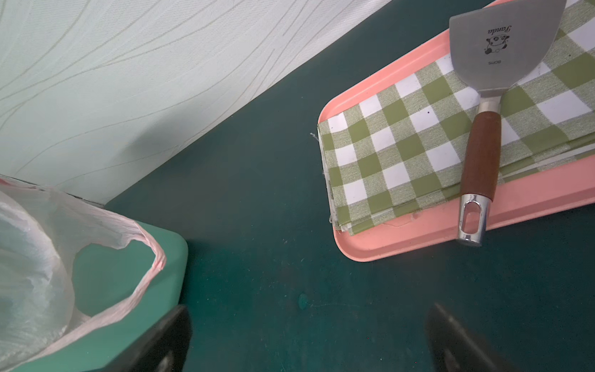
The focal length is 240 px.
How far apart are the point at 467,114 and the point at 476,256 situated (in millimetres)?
128

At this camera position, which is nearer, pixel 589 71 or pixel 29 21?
pixel 589 71

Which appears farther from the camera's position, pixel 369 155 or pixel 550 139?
pixel 369 155

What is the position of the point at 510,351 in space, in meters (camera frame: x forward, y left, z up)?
(0.170, -0.153, -0.112)

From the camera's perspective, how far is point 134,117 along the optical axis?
559 millimetres

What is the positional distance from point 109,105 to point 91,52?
111mm

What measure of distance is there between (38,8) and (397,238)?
2.020ft

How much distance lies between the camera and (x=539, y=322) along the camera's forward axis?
0.544ft

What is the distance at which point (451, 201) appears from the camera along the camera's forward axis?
0.217m

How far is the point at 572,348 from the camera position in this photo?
0.153 meters

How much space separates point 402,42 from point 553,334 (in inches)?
13.23

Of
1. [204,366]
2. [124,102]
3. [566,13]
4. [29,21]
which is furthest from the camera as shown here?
[124,102]

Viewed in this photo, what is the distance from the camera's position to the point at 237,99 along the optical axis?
535 mm

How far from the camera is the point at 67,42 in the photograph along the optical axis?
42.8cm

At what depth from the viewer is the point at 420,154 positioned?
9.81 inches

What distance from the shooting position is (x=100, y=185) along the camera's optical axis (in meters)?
0.754

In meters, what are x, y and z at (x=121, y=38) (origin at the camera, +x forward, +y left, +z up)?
(0.427, 0.307, 0.241)

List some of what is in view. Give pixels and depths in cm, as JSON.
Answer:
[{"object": "folded green-checked cloth", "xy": [399, 136], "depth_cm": 27.2}, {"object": "metal spatula", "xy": [488, 47], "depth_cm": 23.3}, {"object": "pink tray", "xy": [417, 229], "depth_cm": 22.9}]
